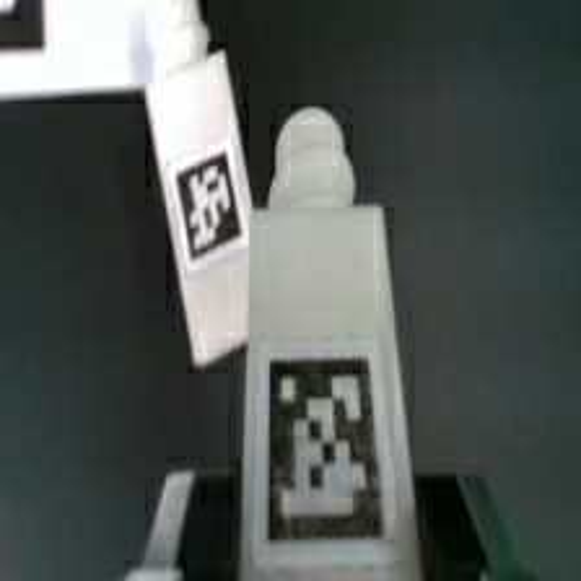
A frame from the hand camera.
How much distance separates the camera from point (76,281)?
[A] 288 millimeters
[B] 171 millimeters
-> B
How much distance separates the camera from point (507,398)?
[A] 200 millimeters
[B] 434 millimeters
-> A
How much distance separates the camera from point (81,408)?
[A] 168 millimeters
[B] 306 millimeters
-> A
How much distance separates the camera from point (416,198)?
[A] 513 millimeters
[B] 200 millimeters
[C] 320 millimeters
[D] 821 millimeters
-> B
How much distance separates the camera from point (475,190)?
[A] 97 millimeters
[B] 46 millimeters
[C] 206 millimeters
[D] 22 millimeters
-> C
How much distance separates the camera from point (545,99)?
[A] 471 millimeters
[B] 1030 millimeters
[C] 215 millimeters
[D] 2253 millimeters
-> C
